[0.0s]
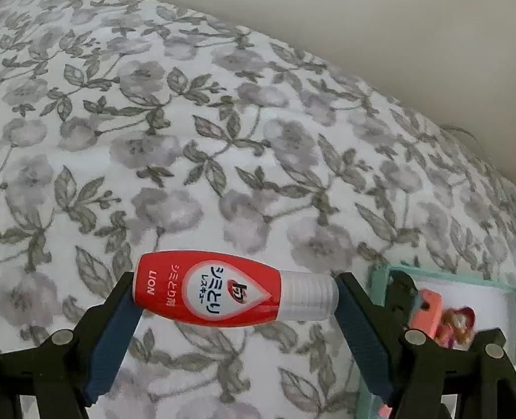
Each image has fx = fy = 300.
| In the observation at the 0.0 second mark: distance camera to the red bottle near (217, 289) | 10.0 cm |
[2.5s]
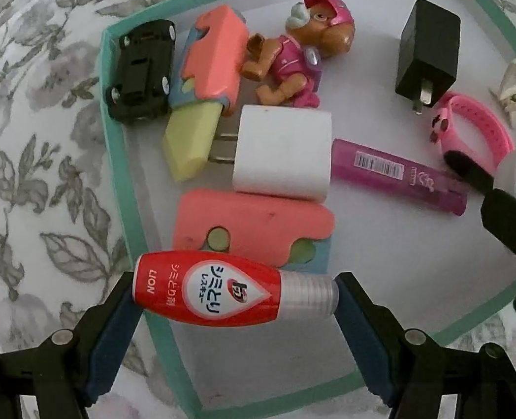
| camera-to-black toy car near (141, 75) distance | 14.2 cm |
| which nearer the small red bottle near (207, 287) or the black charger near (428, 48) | The small red bottle |
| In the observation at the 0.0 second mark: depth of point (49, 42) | 33.9 cm |
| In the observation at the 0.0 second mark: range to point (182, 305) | 9.8 cm |
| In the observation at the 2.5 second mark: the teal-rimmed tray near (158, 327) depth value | 12.2 cm |
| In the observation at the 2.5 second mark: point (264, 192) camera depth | 13.3 cm |
